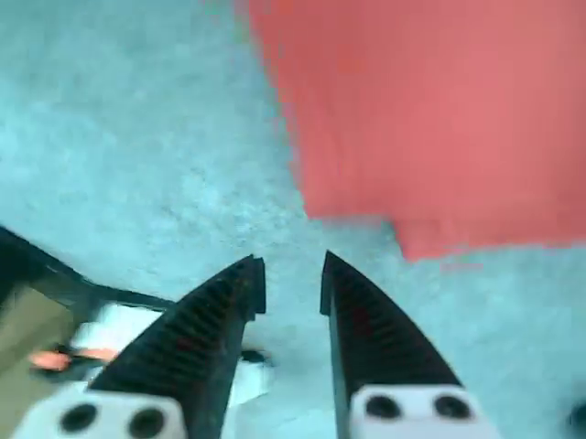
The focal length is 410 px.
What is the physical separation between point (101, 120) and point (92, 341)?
150 mm

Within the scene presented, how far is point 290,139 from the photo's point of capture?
0.120 metres

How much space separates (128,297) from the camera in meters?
0.217

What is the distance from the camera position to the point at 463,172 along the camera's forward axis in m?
0.116

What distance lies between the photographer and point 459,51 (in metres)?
0.092

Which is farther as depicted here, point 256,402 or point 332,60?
point 256,402

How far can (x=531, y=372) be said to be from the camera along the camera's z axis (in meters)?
0.195

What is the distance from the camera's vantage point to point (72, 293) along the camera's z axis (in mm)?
219

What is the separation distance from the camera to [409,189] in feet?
0.409

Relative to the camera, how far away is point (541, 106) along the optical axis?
98 millimetres

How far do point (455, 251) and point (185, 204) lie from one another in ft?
0.315

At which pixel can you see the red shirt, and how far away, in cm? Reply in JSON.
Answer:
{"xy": [429, 109], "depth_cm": 10.3}

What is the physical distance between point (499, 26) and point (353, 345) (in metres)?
0.074

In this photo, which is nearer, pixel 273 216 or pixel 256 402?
pixel 273 216

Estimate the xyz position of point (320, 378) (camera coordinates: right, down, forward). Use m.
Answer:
(0.020, 0.098, 0.250)

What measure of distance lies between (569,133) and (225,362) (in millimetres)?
99

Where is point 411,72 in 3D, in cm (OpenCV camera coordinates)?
(2.9, -3.3, 9.7)

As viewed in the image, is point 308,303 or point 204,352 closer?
point 204,352
